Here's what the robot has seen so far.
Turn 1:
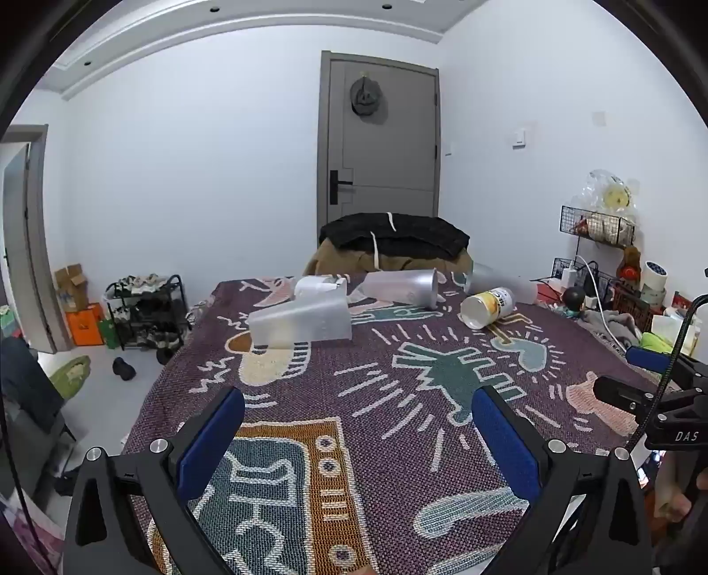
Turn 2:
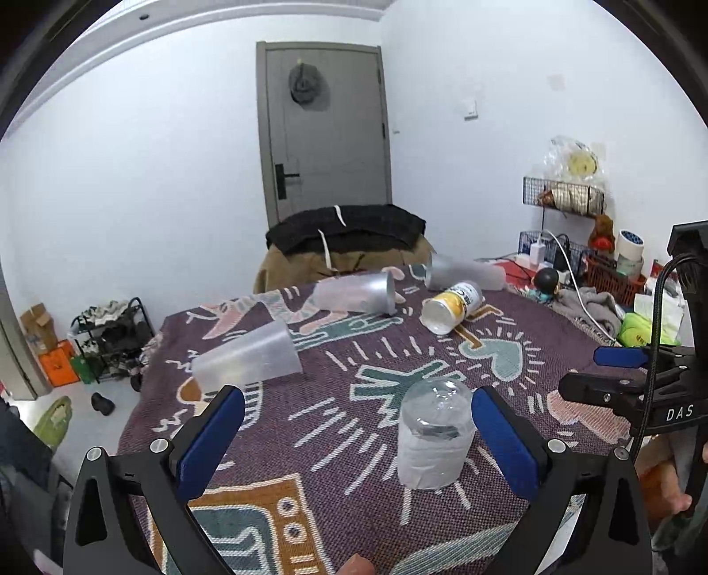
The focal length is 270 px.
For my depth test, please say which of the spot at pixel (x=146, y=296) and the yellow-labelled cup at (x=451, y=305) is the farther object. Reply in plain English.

Out of the spot at pixel (x=146, y=296) and the yellow-labelled cup at (x=451, y=305), the one further from the camera is the spot at pixel (x=146, y=296).

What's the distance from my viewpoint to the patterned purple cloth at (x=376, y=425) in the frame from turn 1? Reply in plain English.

The camera is separated from the patterned purple cloth at (x=376, y=425) in the frame from turn 1 by 0.269 m.

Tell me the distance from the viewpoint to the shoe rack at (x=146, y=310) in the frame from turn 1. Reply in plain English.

Seen from the camera, the shoe rack at (x=146, y=310) in the frame from turn 1 lies at a depth of 1.504 m.

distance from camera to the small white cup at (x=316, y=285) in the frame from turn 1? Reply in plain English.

The photo places the small white cup at (x=316, y=285) in the frame from turn 1 at a depth of 0.508 m.

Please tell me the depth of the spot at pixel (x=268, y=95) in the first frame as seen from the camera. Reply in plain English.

Measured from the camera, the spot at pixel (x=268, y=95) in the first frame is 1.324 m away.

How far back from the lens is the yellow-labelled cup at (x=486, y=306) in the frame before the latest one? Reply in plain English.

In camera coordinates, the yellow-labelled cup at (x=486, y=306) in the frame before the latest one has a depth of 0.442 m.

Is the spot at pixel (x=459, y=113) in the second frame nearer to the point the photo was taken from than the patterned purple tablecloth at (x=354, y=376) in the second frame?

no

